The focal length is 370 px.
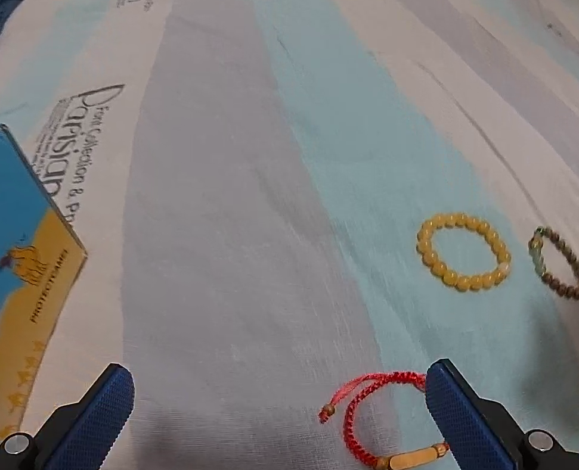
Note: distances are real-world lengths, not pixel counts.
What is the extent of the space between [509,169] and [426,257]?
15.4 cm

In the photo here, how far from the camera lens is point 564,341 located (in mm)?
197

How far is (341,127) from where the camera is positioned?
32.7 cm

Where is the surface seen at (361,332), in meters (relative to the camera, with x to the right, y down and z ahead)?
(0.042, 0.056, 0.205)

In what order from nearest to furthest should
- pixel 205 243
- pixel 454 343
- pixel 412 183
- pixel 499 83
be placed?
pixel 454 343
pixel 205 243
pixel 412 183
pixel 499 83

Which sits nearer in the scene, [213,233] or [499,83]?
[213,233]

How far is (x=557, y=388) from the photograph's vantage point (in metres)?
0.178

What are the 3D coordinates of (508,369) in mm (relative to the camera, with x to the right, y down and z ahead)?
(138, 80, 189)

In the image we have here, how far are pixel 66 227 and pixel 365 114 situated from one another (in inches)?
11.03

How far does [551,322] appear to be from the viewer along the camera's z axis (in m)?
0.205

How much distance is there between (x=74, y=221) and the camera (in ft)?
0.832

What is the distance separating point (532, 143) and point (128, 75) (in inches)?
19.15

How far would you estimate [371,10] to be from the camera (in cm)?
54.5

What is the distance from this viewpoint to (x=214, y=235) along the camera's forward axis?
9.66 inches

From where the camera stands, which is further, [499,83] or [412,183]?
[499,83]

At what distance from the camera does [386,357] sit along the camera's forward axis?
0.641 ft

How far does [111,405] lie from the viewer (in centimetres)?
8.7

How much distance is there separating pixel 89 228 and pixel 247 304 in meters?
0.140

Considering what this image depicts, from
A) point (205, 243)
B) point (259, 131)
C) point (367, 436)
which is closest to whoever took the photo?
point (367, 436)

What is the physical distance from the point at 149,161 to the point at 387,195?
197 millimetres

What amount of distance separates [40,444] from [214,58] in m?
0.454

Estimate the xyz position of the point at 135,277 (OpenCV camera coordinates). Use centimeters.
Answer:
(-10.1, 2.6, 22.4)

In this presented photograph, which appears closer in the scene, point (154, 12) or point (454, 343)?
point (454, 343)
